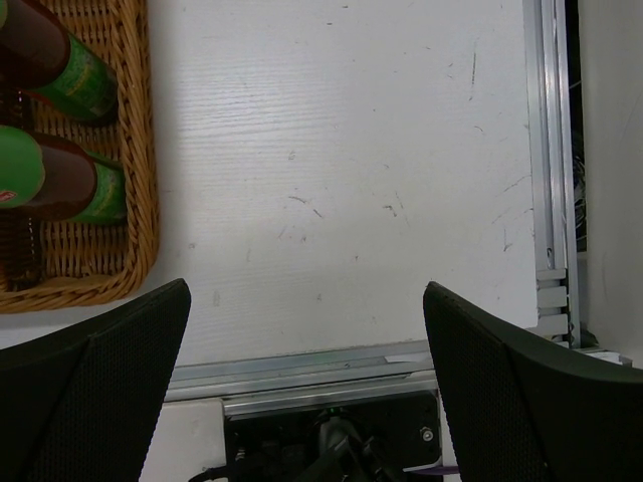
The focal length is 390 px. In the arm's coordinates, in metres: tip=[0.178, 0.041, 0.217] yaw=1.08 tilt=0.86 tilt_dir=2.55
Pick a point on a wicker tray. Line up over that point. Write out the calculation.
Wicker tray: pixel (56, 265)
Where the gripper would land: (289, 258)
Error right in the picture ≈ -0.196 m
Error up in the picture ≈ -0.005 m
Picture right, in the arm's axes = (cos(yaw), sin(yaw)) = (cos(1.08), sin(1.08)) = (0.471, 0.882)
Picture up, in the arm's axes = (-sin(yaw), cos(yaw)) = (-0.882, 0.471)
Move = error right × picture right + error up × picture up = -0.196 × (0.471, 0.882) + (-0.005) × (-0.882, 0.471) = (-0.088, -0.175) m
Target = tip + move = (0.178, 0.041) + (-0.088, -0.175) = (0.090, -0.134) m
Length of the move = √((-0.088)² + (-0.175)²) = 0.196 m
Lined up already (within 0.02 m)? 0.196 ≥ 0.02, so no
